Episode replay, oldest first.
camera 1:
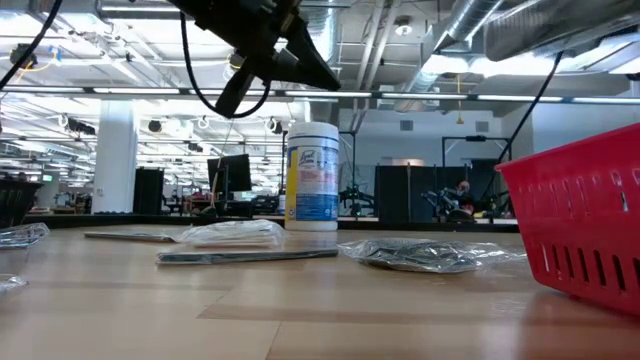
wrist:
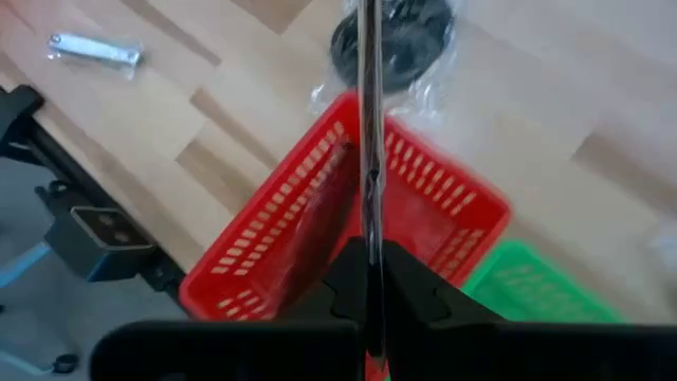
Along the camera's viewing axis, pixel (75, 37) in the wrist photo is 29 centimeters out.
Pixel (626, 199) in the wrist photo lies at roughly 21 centimeters from the camera.
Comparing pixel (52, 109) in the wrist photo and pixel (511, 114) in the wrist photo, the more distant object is pixel (52, 109) in the wrist photo.
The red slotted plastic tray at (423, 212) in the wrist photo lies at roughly 23 centimeters from the camera.
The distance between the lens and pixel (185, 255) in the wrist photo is 25 centimeters.
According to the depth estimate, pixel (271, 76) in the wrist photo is 27 centimeters from the camera.
